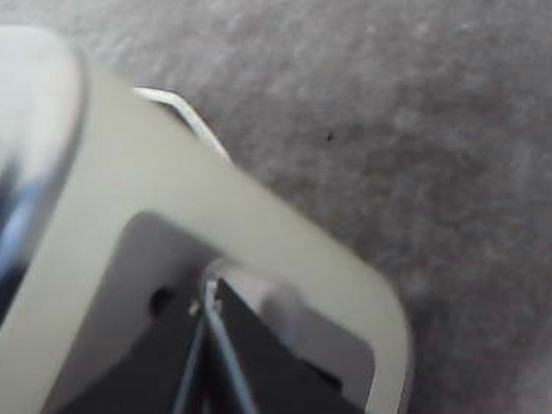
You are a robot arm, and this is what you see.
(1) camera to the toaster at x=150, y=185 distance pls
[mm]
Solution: 156 mm
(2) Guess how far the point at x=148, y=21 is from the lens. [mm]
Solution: 511 mm
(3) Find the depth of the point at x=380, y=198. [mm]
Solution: 307 mm
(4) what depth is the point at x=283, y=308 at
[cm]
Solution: 17.2 cm
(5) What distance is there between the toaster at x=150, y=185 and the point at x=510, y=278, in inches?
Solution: 6.1 in
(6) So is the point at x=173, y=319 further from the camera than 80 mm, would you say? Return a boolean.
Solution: True
